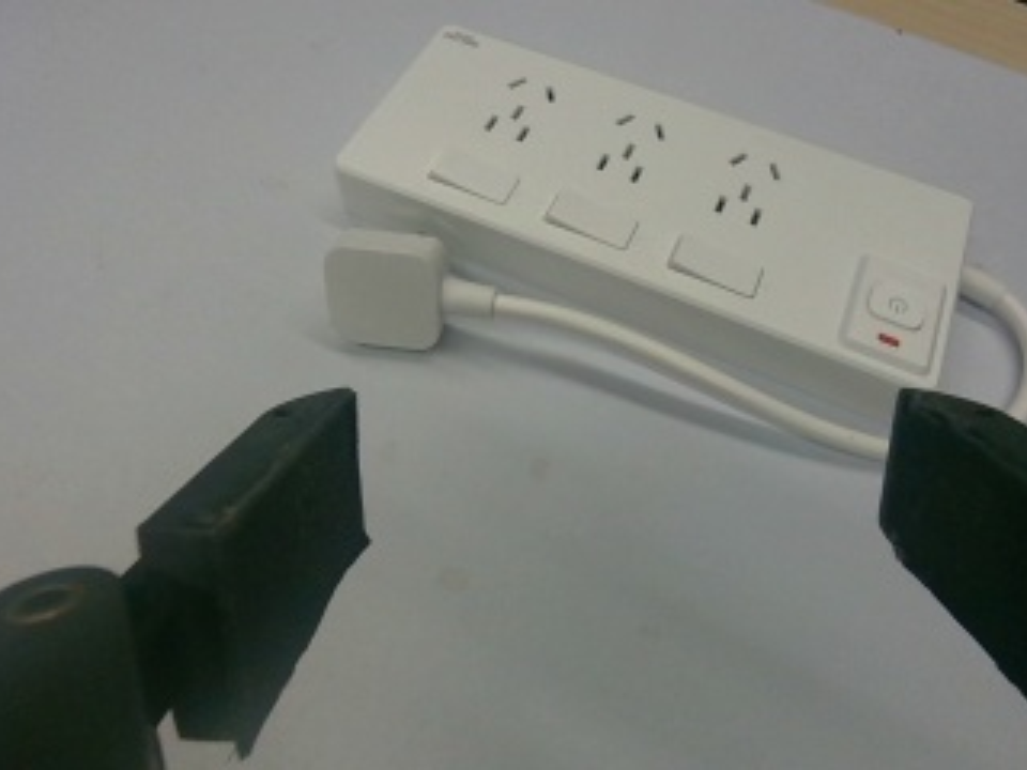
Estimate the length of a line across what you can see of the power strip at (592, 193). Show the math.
Real size ≈ 21.0 cm
Edges: (370, 116), (949, 318)
Size in pixels = √((949 - 370)² + (318 - 116)²) = 613 px
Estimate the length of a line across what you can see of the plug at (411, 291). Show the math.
Real size ≈ 5.2 cm
Edges: (327, 284), (493, 298)
Size in pixels = √((493 - 327)² + (298 - 284)²) = 167 px
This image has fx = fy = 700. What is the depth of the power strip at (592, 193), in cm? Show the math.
Distance from the camera = focal length · real size / size in pixels = 700 · 21.0 / 613 = 24.0 cm
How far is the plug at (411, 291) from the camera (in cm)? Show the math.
Distance from the camera = focal length · real size / size in pixels = 700 · 5.2 / 167 = 21.8 cm
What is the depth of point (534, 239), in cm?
23.1
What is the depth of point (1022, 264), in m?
0.267
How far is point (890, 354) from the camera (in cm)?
21.4
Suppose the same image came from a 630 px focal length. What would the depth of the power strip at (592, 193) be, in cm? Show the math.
Distance from the camera = focal length · real size / size in pixels = 630 · 21.0 / 613 = 21.6 cm
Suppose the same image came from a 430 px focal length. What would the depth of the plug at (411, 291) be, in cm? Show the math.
Distance from the camera = focal length · real size / size in pixels = 430 · 5.2 / 167 = 13.4 cm
